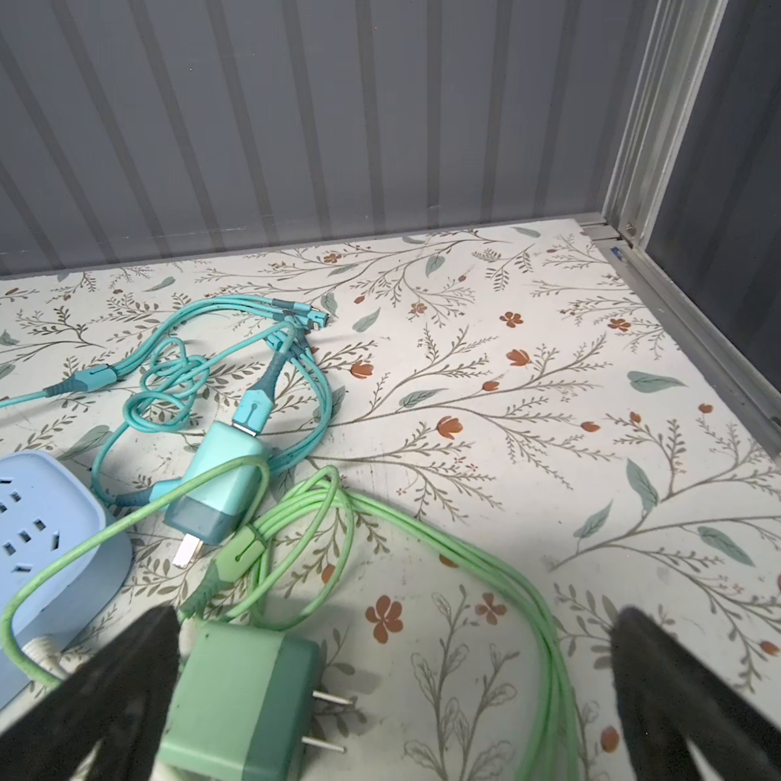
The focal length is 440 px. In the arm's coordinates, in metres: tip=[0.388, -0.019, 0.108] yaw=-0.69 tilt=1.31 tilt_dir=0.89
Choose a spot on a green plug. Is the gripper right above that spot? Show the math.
Green plug: pixel (243, 703)
Spot straight below the gripper: (404, 743)
Gap right in the picture ≈ -0.053 m
Gap up in the picture ≈ 0.007 m
Picture right, in the arm's axes = (cos(yaw), sin(yaw)) = (cos(-0.69), sin(-0.69)) = (0.771, -0.637)
Picture up, in the arm's axes = (-sin(yaw), cos(yaw)) = (0.637, 0.771)
Move = gap right × picture right + gap up × picture up = -0.053 × (0.771, -0.637) + 0.007 × (0.637, 0.771) = (-0.036, 0.039) m
Goal = tip + move = (0.388, -0.019) + (-0.036, 0.039) = (0.352, 0.020) m
Length of the move = √((-0.036)² + 0.039²) = 0.053 m
Lined up (within 0.02 m)? 0.053 ≥ 0.02, so no
